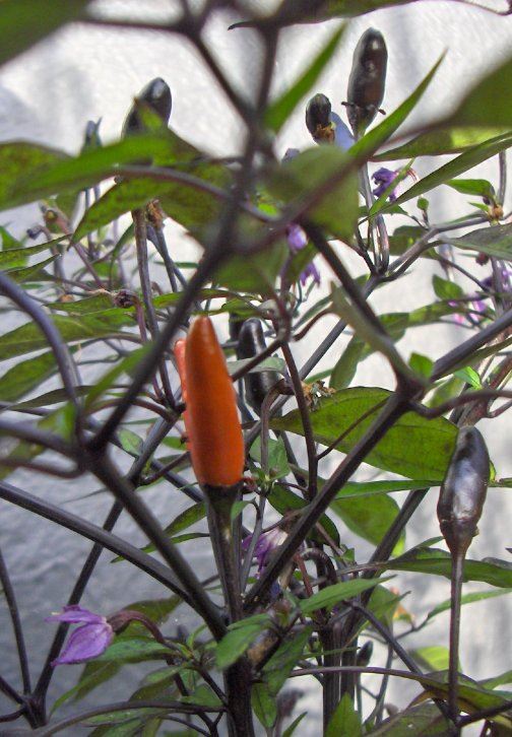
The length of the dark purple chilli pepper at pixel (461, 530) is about 6 cm.
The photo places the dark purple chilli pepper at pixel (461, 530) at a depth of 21 cm.
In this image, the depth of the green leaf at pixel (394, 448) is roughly 23 cm.
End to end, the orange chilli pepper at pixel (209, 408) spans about 3 cm.
